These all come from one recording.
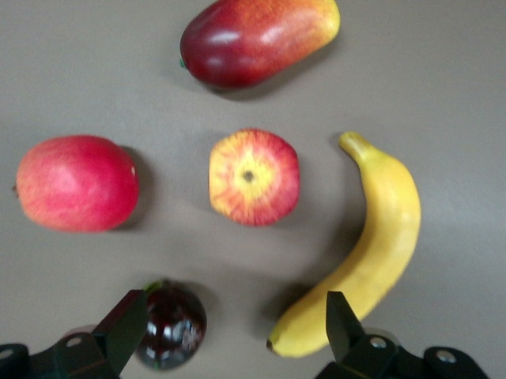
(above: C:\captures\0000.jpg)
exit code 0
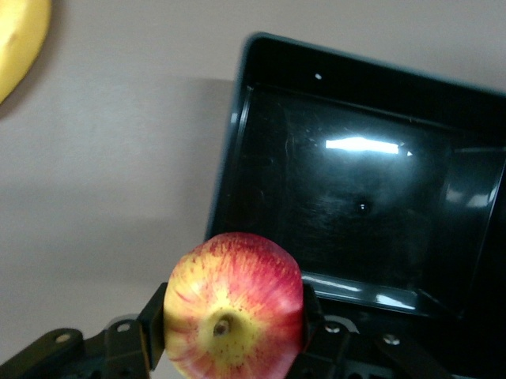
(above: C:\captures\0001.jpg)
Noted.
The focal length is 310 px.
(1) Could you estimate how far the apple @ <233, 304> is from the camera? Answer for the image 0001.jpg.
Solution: 12.5 centimetres
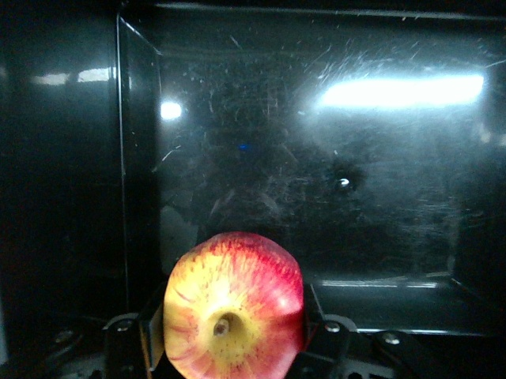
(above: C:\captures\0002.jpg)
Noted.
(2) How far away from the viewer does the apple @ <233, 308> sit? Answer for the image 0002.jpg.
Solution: 12.2 centimetres
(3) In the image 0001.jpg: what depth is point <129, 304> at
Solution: 34.1 centimetres
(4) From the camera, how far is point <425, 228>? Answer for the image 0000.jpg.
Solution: 26.7 centimetres
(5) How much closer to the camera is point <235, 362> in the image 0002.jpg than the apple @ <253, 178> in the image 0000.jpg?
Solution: 8.1 centimetres
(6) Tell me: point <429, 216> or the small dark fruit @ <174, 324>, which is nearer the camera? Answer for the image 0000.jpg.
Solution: the small dark fruit @ <174, 324>
